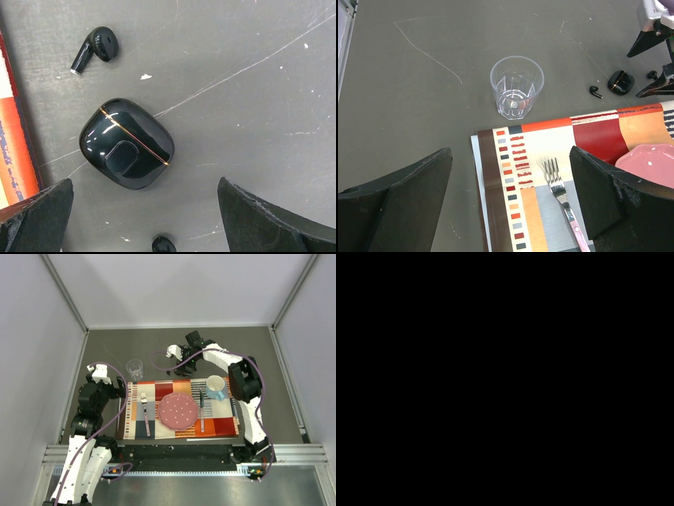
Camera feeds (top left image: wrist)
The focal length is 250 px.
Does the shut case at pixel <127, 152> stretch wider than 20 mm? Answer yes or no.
Yes.
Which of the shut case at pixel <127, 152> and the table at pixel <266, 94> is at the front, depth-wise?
The shut case sits closer.
